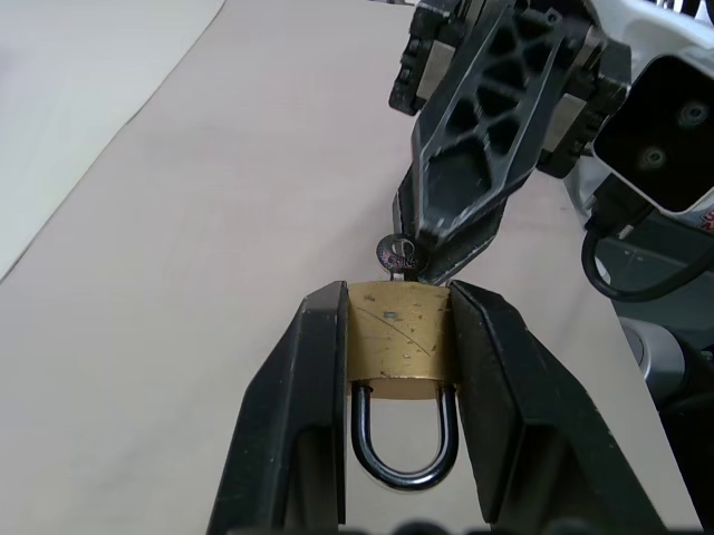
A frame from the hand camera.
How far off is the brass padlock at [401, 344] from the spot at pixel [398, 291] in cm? About 1.3 centimeters
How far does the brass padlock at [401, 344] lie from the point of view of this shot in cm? About 9.2 centimeters
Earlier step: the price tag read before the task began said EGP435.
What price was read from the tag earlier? EGP435
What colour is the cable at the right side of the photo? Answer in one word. Black
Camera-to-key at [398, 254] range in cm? About 9.5 centimeters
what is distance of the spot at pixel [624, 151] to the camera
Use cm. About 14.7 centimeters
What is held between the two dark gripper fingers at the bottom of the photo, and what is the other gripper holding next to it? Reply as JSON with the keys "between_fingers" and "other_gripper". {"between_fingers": "padlock", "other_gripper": "key"}
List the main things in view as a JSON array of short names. ["padlock", "key", "robot grippers", "table", "cable"]
